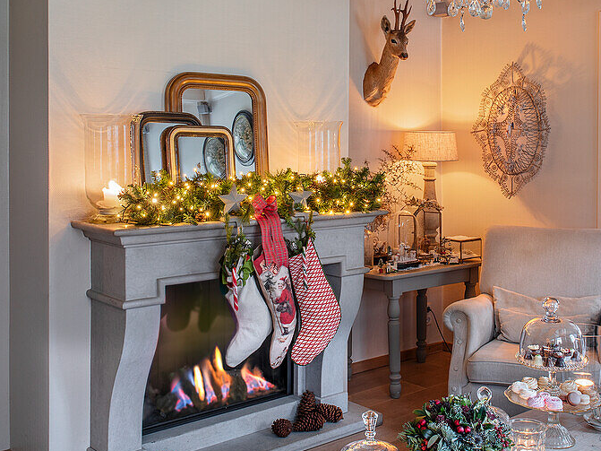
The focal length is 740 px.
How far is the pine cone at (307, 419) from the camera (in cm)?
365.6
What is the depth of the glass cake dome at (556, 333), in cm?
281.2
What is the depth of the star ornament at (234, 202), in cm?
358.8
